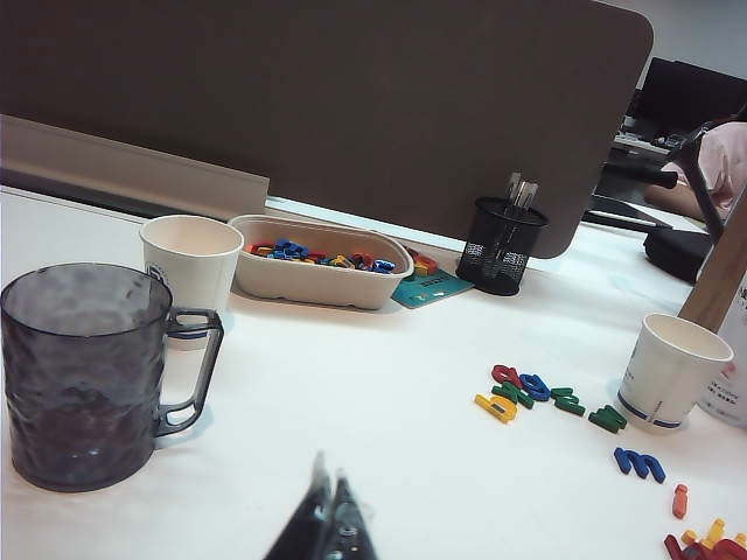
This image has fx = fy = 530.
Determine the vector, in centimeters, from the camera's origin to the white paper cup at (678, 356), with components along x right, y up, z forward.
(23.5, -6.1, 42.0)
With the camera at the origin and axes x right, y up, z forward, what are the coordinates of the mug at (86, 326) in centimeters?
(-17.1, -2.8, 31.1)
